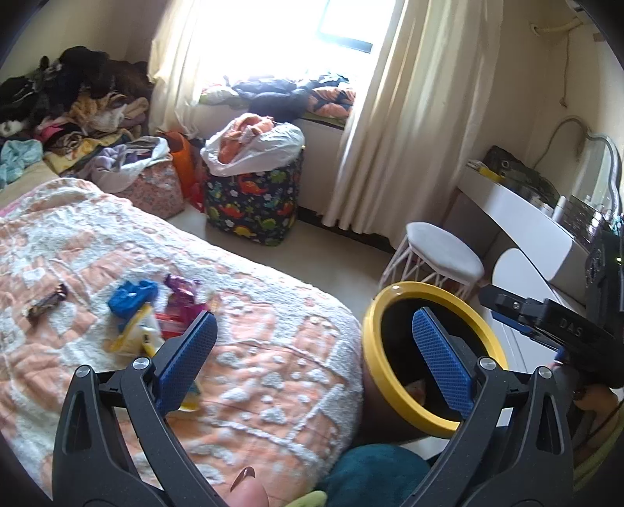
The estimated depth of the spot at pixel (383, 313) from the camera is 33.0 cm.
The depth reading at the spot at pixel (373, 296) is 114.8 cm.
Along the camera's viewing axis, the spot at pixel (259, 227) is 116.9 cm out.
